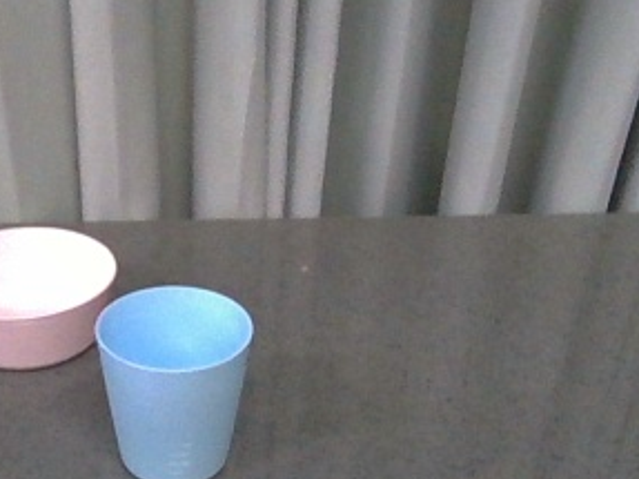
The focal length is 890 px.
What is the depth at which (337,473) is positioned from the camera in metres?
0.46

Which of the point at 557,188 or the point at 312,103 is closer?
the point at 312,103

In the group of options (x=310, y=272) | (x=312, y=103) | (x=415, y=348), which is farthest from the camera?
(x=312, y=103)

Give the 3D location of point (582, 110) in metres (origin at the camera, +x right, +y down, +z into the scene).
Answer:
(0.200, -0.097, 0.752)

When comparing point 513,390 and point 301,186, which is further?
point 301,186

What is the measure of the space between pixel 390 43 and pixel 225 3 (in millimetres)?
134

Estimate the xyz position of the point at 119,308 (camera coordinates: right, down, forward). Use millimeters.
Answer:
(-101, 34, 442)

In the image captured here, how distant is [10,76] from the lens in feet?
2.13

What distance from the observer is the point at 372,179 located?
765mm

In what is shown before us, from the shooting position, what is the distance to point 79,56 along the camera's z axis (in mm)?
650

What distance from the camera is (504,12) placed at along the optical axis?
703mm

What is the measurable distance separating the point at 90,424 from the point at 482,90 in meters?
0.42

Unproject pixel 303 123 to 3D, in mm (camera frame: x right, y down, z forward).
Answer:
(-14, -88, 711)

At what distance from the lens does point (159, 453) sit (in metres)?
0.42

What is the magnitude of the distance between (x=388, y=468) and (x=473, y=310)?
0.19 metres

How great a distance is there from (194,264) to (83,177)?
4.87 inches

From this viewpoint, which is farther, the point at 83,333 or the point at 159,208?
the point at 159,208

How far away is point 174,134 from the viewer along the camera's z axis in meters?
0.72

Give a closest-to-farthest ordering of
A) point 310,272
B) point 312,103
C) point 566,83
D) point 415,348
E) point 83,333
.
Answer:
1. point 83,333
2. point 415,348
3. point 310,272
4. point 312,103
5. point 566,83

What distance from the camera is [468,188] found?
0.77m

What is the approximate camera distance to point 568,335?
61.1 cm

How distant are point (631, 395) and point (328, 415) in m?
0.18

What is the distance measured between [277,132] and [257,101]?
0.116 feet
